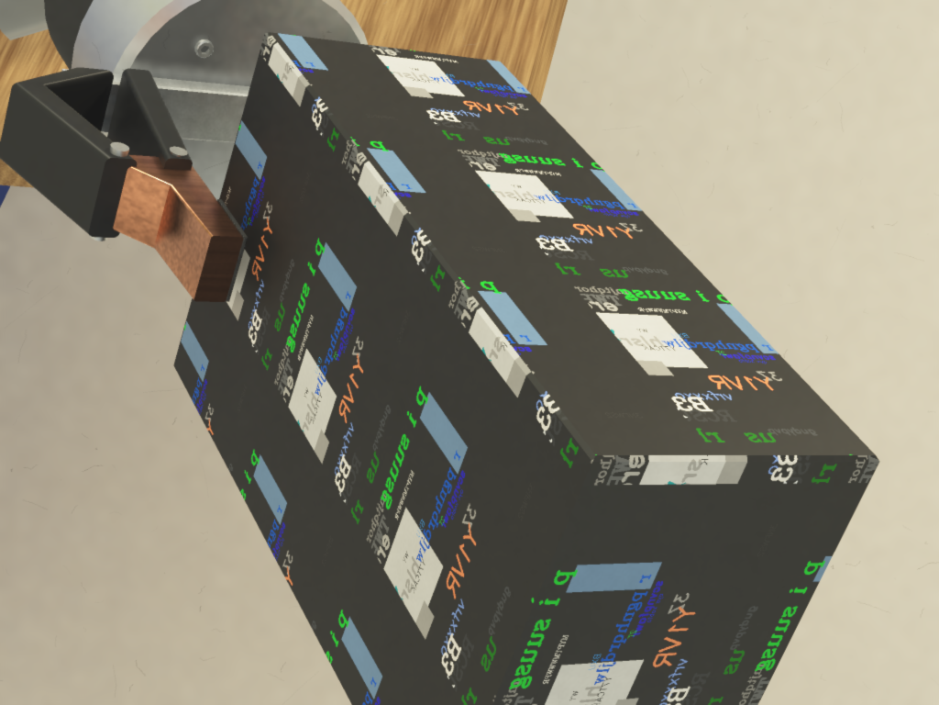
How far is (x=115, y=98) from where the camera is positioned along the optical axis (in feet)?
1.606

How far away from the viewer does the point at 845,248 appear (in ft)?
5.396

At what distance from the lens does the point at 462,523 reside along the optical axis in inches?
13.90

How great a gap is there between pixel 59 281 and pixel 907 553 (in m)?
0.812

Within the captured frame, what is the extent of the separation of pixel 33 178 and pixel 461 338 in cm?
15.5

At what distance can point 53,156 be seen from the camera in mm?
454

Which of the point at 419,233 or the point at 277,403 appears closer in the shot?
the point at 419,233

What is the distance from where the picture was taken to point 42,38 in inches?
32.93

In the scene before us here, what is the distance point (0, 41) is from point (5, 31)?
0.766 feet

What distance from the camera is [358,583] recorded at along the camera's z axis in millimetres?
389

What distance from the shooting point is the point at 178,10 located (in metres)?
0.491

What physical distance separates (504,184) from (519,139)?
2.8cm

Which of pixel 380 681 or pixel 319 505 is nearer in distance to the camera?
pixel 380 681

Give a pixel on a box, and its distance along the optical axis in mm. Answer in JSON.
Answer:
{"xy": [500, 403], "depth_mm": 343}

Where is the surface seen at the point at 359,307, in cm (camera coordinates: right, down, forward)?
(-2.3, -0.9, 39.3)

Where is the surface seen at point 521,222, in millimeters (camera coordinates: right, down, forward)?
(11, -27, 390)

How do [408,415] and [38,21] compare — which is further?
[38,21]

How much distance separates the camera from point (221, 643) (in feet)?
4.873
